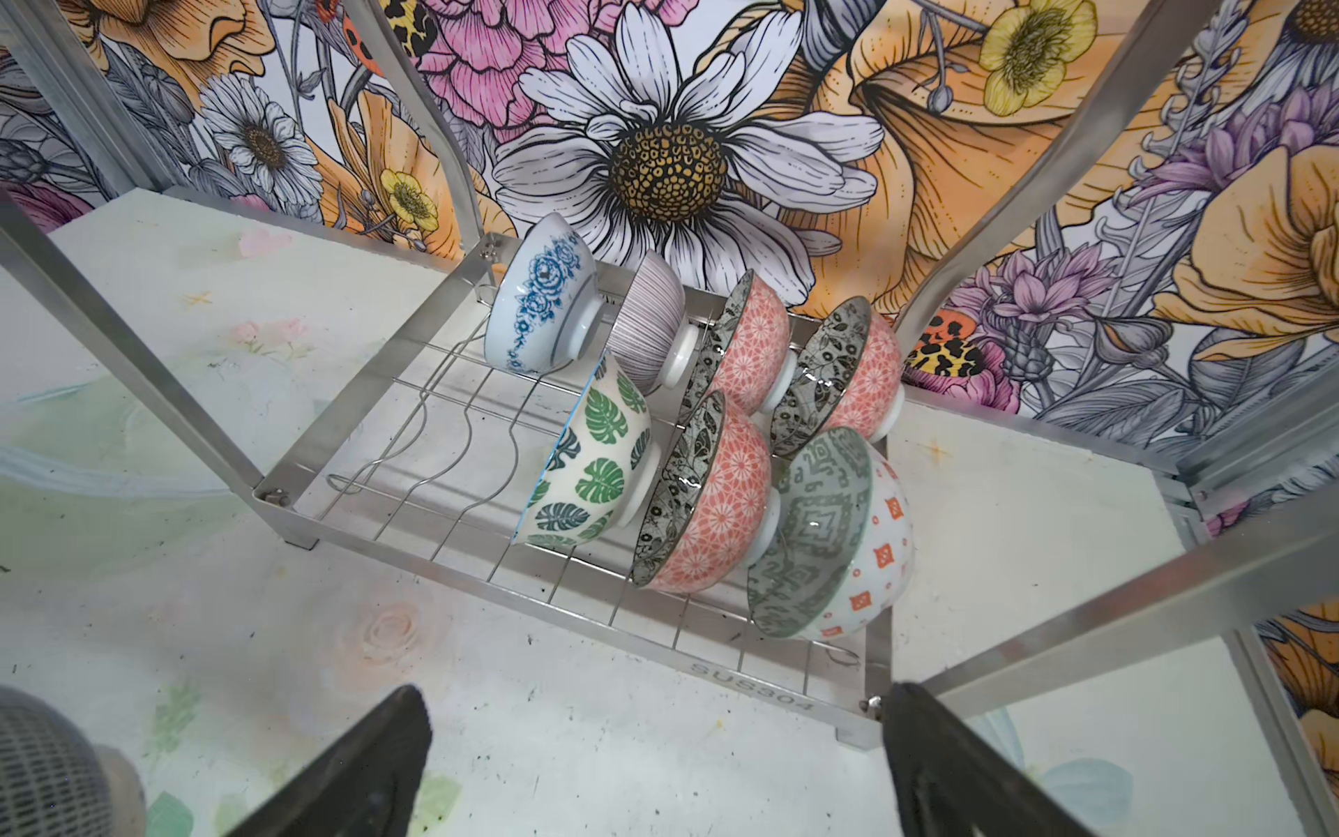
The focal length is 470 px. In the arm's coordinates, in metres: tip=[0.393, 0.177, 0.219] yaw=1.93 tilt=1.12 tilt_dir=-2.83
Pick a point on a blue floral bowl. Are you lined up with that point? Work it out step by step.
Blue floral bowl: pixel (546, 306)
Where the gripper would land if lowered vertically: (621, 783)
Error right in the image: about -0.062 m
Error up in the image: about 0.242 m
Image right, in the arm's axes = (cos(yaw), sin(yaw)) = (cos(1.93), sin(1.93)) = (-0.352, 0.936)
Image up, in the arm's axes = (-sin(yaw), cos(yaw)) = (-0.936, -0.352)
Move = error right * image right + error up * image up = -0.062 * (-0.352, 0.936) + 0.242 * (-0.936, -0.352) = (-0.205, -0.143) m
Goal = tip + move = (0.393, 0.177) + (-0.205, -0.143) = (0.188, 0.034) m
Length of the move = sqrt((-0.205)^2 + (-0.143)^2) = 0.250 m
Lined up (within 0.02 m)? 0.250 >= 0.02, so no
